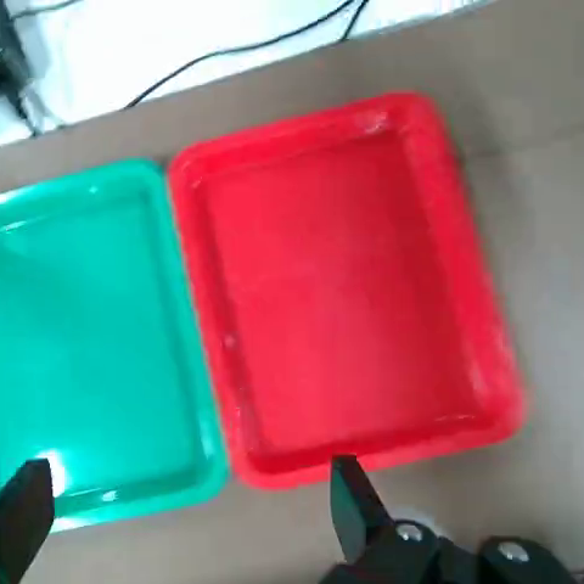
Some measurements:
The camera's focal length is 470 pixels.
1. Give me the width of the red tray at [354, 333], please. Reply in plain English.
My estimate is 26.0 centimetres.
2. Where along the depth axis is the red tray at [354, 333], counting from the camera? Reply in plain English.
The red tray at [354, 333] sits about 45.3 centimetres away.
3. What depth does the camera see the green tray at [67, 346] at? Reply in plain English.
Estimated at 48.0 centimetres.
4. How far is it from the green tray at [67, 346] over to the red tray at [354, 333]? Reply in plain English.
The distance is about 28.7 centimetres.
